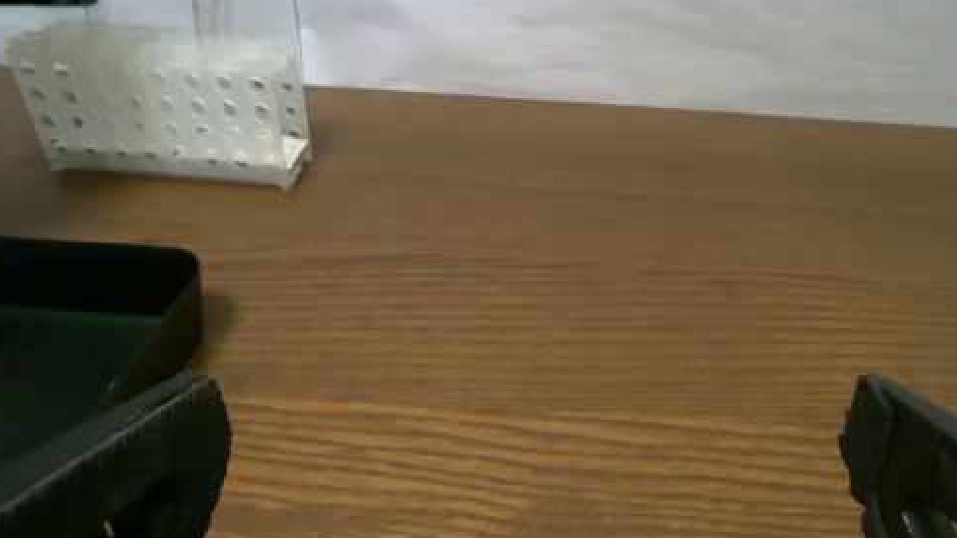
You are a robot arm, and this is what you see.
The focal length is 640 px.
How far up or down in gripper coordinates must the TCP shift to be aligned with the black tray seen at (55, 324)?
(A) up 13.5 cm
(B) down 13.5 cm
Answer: B
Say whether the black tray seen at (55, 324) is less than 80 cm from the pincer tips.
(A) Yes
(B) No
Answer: A
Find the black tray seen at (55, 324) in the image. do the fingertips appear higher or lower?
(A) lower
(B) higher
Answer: A
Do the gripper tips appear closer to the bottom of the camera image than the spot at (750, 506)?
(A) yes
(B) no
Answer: B
